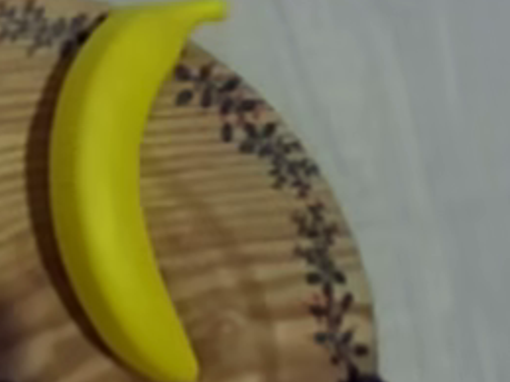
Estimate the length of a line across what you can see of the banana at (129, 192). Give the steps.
Physical span: about 13.8 cm
Edge pixels: (116, 357), (144, 4)
Span in the image = sqrt((144 - 116)^2 + (357 - 4)^2) = 354 px
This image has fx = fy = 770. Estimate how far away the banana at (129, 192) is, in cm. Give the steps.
Depth = focal length * physical span / span in the image = 770 * 13.8 / 354 = 30.0 cm
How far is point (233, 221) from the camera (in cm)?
32.8
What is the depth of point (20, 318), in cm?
29.5
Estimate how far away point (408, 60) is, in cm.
38.2
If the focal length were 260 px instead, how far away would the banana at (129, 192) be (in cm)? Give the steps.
Depth = focal length * physical span / span in the image = 260 * 13.8 / 354 = 10.1 cm
